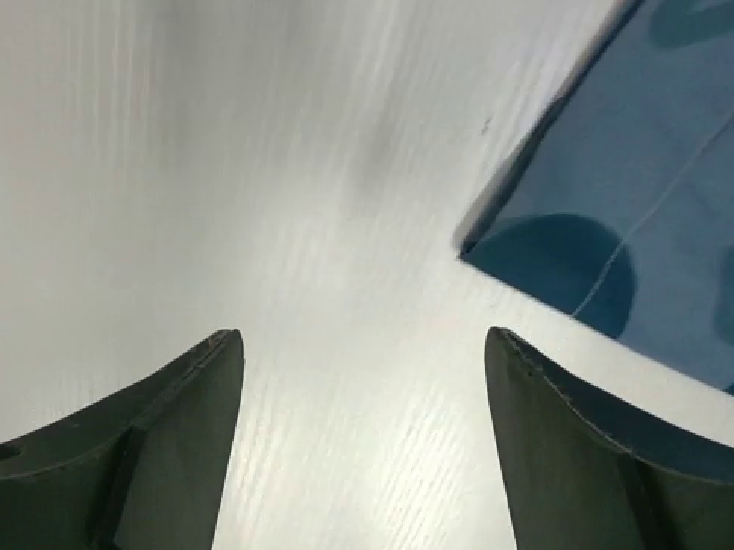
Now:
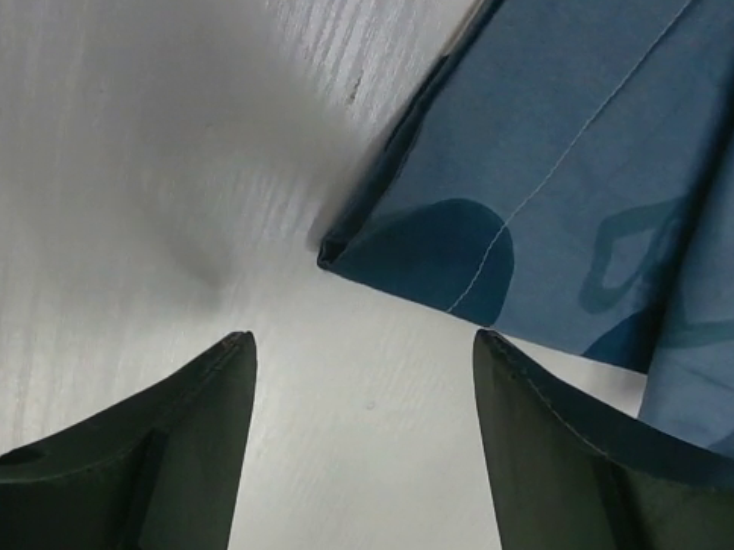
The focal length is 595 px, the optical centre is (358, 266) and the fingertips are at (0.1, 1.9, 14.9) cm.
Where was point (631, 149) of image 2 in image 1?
out of view
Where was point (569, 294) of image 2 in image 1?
[701, 321]
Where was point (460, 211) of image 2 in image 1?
[577, 224]
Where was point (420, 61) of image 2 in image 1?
[538, 104]
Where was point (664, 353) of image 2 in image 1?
out of view
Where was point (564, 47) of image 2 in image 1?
[662, 92]
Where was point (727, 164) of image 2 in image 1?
out of view
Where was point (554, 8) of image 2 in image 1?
[647, 61]
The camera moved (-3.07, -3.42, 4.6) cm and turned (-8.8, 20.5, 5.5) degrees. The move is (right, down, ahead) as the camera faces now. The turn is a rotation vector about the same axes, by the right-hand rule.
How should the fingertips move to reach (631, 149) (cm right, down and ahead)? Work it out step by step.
Same point in image 1: out of view, so can't triangulate
Depth by eye ≈ 17.1 cm
Right of the camera = (x - centre x) · depth / focal length = (631 - 358) · 17.1 / 595 = 7.8 cm
Down from the camera = (y - centre y) · depth / focal length = (149 - 266) · 17.1 / 595 = -3.4 cm
Offset = (right, down, depth) - fingertips = (7.8, -3.4, 17.1) - (0.1, 1.9, 14.9) = (7.7, -5.3, 2.2) cm
Is that point where the fingertips would close? no
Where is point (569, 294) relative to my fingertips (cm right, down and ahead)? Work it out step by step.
Same point in image 1: (701, 321)
Lens distortion: small
Without the rotation = (701, 321) rotated by (8.8, -20.5, -5.5) degrees = (456, 208)
Shift in x = 456 - 569 = -113 px
Pixels from centre = 456 - 358 = 98 px
Depth = (focal length · move right - pixels from centre · move ahead) / shift = (595 · (-3.07) - 98 · 4.6) / (-113) = (-1826.65 - 450.8) / (-113) = -2277.45 / (-113) = 20.2 cm
Right of the camera = (x - centre x) · depth / focal length = (569 - 358) · 20.2 / 595 = 7.2 cm
Down from the camera = (y - centre y) · depth / focal length = (294 - 266) · 20.2 / 595 = 1.0 cm
Offset = (right, down, depth) - fingertips = (7.2, 1.0, 20.2) - (0.1, 1.9, 14.9) = (7.1, -0.9, 5.3) cm
Is that point where the fingertips would close? no
